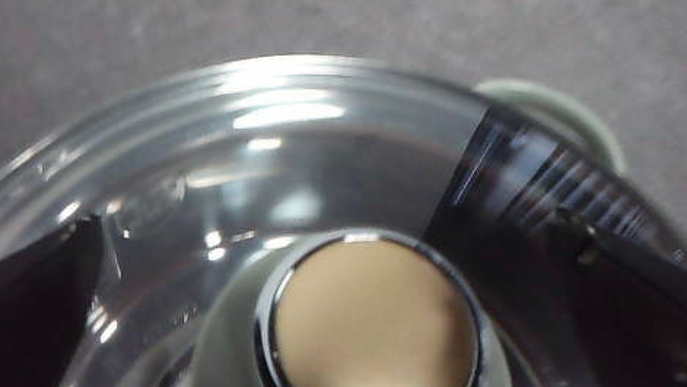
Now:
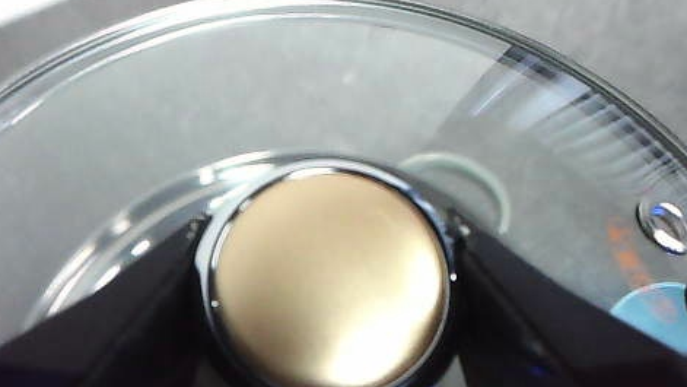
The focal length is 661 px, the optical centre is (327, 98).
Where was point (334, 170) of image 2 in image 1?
moved
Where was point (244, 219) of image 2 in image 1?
moved
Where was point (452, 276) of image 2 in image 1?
on the gripper
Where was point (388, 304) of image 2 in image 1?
moved
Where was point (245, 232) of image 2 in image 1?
moved
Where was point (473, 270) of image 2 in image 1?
on the gripper
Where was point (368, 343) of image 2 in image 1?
moved
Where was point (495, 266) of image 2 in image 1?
on the gripper
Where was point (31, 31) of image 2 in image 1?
out of view
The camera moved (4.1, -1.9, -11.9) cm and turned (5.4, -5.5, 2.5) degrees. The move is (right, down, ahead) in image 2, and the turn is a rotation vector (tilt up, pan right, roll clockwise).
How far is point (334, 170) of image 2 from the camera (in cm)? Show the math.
Match in image 1: it moved, so can't triangulate
Depth by eye ≈ 11.5 cm
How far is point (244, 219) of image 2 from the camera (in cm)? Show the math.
Match in image 1: it moved, so can't triangulate
Depth by eye ≈ 10.8 cm
